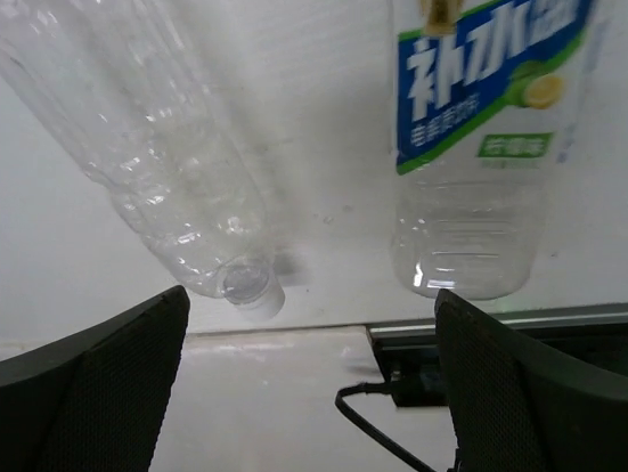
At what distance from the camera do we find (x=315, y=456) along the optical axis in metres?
0.514

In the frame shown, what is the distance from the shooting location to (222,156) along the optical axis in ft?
0.810

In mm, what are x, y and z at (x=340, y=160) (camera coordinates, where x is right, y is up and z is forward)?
(14, 40, 237)

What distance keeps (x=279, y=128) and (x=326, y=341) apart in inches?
7.17

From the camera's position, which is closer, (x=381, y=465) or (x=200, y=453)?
(x=381, y=465)

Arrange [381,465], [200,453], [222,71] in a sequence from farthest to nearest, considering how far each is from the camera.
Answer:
[200,453] > [381,465] > [222,71]

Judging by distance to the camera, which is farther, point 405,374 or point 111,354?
point 405,374

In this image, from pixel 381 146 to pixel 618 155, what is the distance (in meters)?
0.113

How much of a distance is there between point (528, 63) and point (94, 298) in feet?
1.163

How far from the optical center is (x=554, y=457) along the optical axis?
0.218 ft

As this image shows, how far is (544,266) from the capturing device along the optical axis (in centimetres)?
26.2

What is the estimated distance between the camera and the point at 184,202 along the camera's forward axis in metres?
0.235

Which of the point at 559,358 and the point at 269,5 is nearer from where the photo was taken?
the point at 559,358

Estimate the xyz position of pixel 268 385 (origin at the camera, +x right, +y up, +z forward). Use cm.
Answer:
(-4.2, -13.9, 41.1)

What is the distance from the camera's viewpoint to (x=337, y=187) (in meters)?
0.249

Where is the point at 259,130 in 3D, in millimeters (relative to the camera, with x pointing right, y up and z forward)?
(-28, 54, 233)

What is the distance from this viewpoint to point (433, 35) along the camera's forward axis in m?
0.128

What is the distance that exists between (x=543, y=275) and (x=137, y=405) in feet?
0.795

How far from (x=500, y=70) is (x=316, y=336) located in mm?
256

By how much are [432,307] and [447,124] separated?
18.6 cm

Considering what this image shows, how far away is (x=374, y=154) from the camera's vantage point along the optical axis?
0.231 meters

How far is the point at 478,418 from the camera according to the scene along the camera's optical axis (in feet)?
0.335

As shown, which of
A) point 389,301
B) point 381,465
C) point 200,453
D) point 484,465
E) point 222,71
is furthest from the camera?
point 200,453
